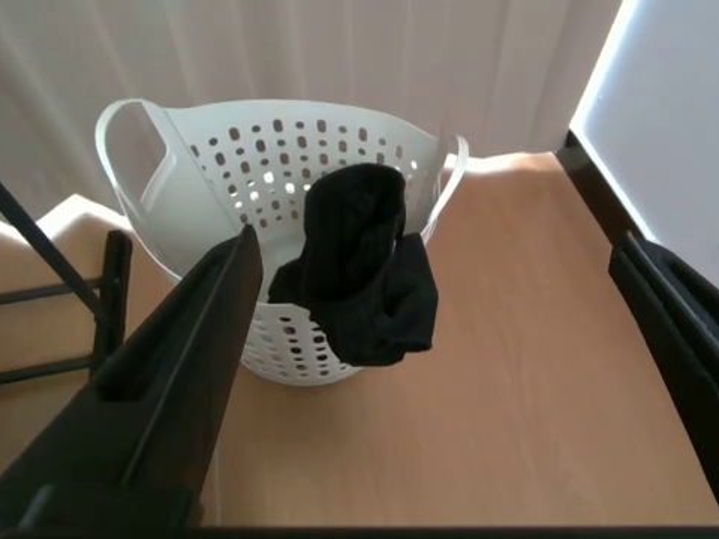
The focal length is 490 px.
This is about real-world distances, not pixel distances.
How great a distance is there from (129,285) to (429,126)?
68.3 cm

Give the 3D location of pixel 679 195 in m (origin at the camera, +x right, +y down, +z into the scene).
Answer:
(0.570, -0.132, 0.828)

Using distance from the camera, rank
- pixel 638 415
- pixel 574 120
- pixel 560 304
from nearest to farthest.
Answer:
pixel 638 415
pixel 560 304
pixel 574 120

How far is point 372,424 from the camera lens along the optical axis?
30.97 inches

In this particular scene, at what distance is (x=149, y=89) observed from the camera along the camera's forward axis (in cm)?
90.1

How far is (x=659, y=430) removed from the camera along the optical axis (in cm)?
75.7

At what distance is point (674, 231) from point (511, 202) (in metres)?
0.353

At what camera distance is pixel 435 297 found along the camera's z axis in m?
0.489

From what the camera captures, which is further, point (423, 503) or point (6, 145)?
point (6, 145)

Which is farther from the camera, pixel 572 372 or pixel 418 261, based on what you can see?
pixel 572 372

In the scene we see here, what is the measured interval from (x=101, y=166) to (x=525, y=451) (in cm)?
89.6

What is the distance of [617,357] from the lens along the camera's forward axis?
0.846 metres

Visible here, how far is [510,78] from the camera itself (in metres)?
0.990

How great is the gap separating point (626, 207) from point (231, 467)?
2.901ft

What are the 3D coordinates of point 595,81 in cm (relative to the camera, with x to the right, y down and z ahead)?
(50.5, -40.3, 101.2)

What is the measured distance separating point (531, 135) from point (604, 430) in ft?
2.246

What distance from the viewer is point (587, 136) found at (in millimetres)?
1082

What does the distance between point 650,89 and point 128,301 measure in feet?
3.401

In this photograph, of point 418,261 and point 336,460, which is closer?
point 418,261

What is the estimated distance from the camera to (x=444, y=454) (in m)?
0.755

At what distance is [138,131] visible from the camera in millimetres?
973

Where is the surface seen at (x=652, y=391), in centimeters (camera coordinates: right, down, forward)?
(50.1, 21.0, 79.8)

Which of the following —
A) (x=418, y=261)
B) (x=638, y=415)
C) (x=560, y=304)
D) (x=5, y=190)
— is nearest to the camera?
(x=418, y=261)
